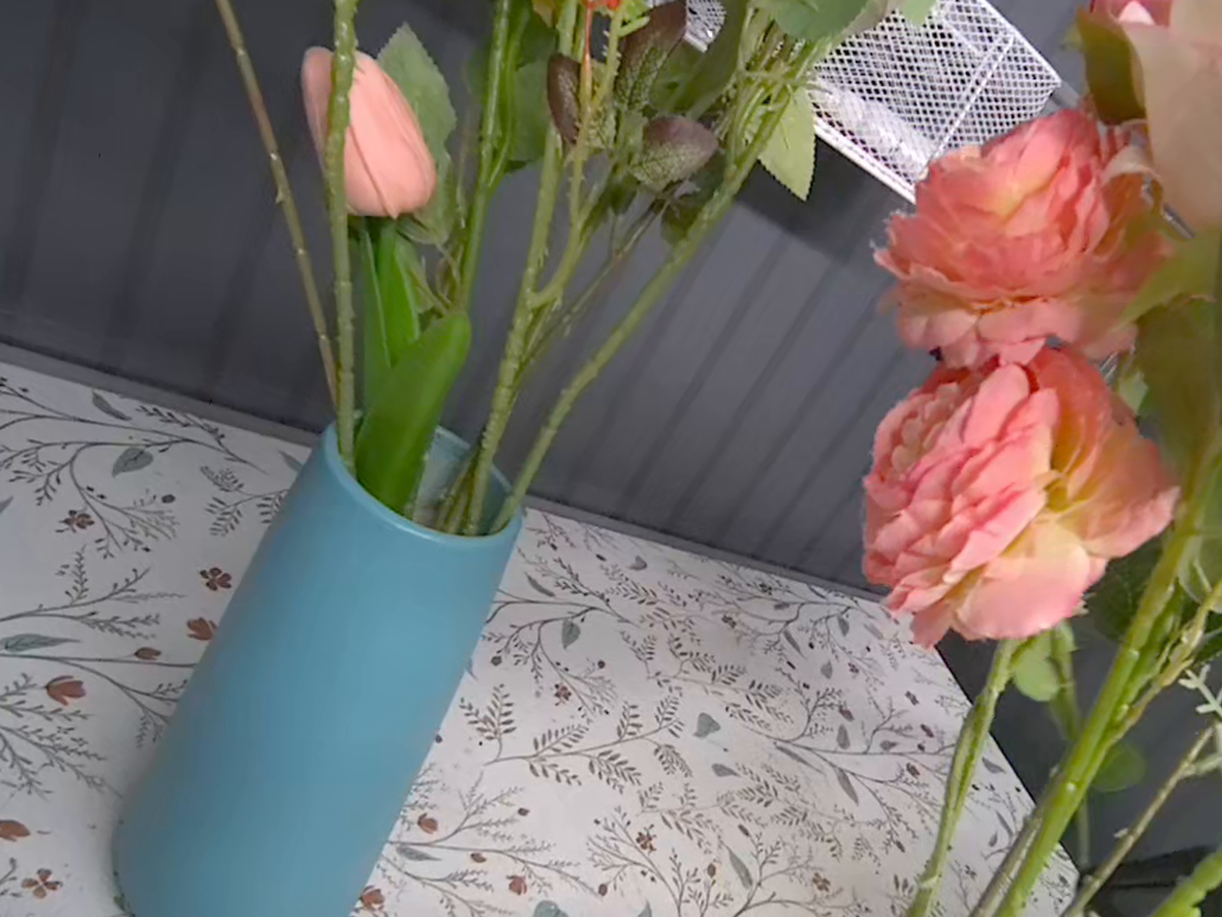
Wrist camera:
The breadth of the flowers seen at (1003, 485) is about 6.8 centimeters.
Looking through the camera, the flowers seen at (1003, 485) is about 21.3 centimeters away.
